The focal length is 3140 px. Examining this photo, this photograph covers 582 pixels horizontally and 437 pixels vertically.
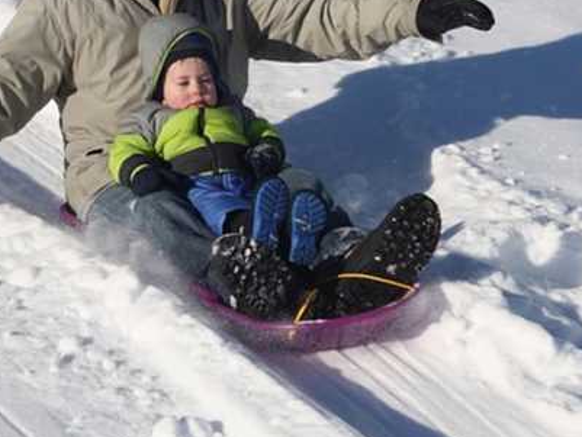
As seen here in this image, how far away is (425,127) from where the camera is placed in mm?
10162

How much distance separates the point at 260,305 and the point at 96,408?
0.68 meters

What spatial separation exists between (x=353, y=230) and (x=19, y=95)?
1.29 m

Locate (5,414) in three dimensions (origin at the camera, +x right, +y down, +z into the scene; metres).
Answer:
(-0.60, 0.41, 6.60)

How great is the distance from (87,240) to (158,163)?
0.29 m

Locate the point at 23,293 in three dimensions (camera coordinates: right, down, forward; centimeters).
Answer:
(-65, 18, 763)

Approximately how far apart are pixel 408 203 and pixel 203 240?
621 mm

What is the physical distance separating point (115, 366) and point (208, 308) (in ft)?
1.85

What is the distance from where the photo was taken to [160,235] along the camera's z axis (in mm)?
7618

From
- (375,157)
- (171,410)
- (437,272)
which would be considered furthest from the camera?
(375,157)

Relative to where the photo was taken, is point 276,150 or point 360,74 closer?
point 276,150

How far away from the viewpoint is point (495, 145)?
989 cm

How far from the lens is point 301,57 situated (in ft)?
30.6

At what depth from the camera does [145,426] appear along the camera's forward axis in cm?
654

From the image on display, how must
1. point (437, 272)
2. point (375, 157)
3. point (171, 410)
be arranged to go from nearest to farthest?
point (171, 410), point (437, 272), point (375, 157)

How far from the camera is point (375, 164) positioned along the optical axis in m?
9.69

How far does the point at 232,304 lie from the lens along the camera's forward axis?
7289 millimetres

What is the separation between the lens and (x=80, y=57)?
8.72 metres

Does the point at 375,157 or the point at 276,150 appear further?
the point at 375,157

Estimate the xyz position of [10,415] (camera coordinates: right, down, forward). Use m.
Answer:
(-0.59, 0.41, 6.59)

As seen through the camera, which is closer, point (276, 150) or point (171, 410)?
point (171, 410)

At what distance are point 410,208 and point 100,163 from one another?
1397 mm

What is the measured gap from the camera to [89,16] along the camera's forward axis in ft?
28.4
